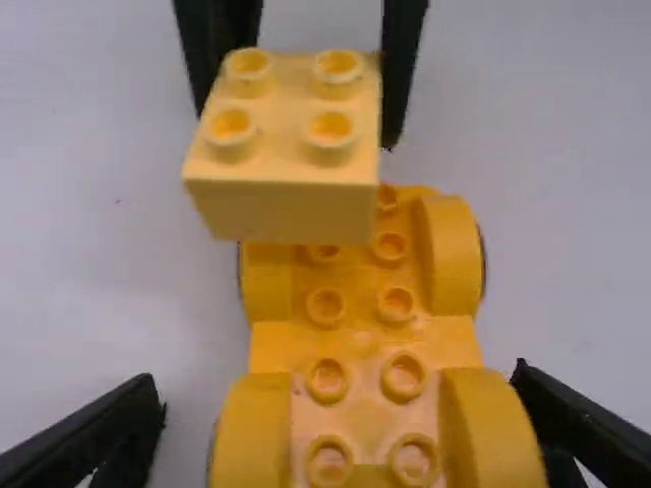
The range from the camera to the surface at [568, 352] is 108 mm.
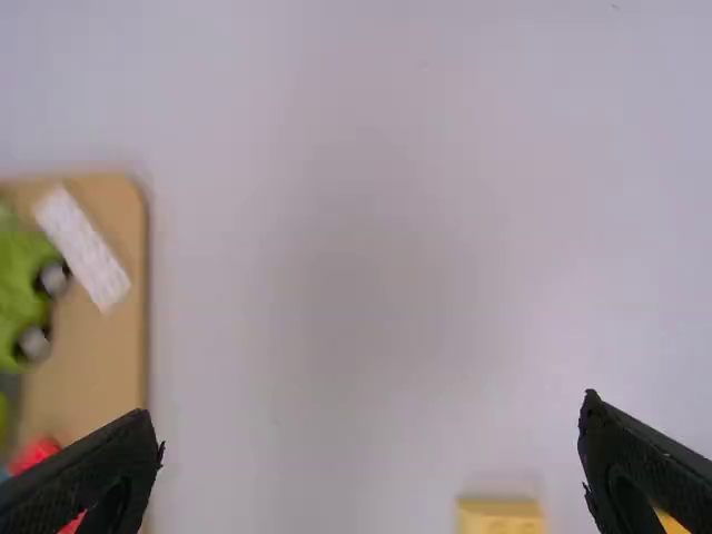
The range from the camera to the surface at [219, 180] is 305 mm.
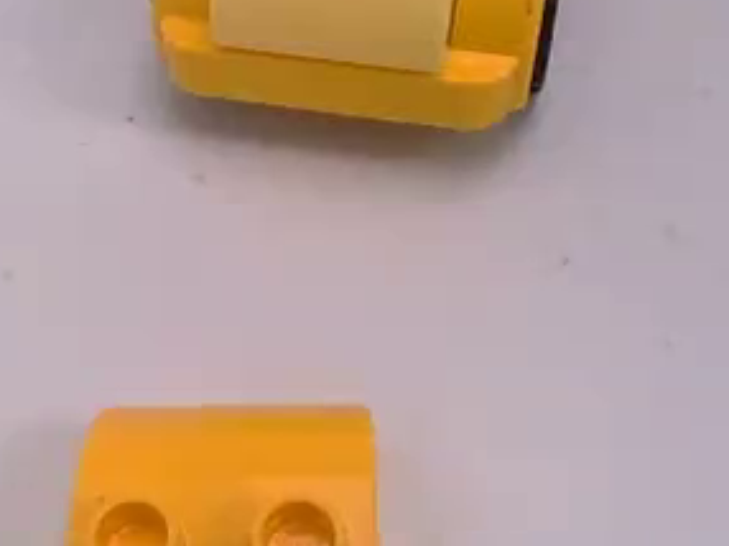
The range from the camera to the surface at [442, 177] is 151 mm.
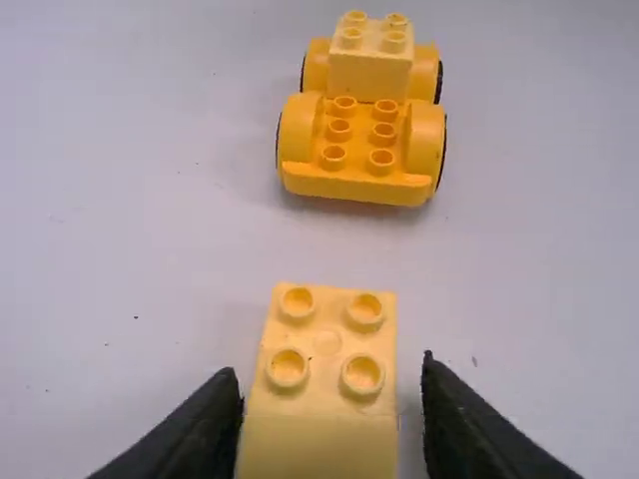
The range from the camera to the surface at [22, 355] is 108 mm.
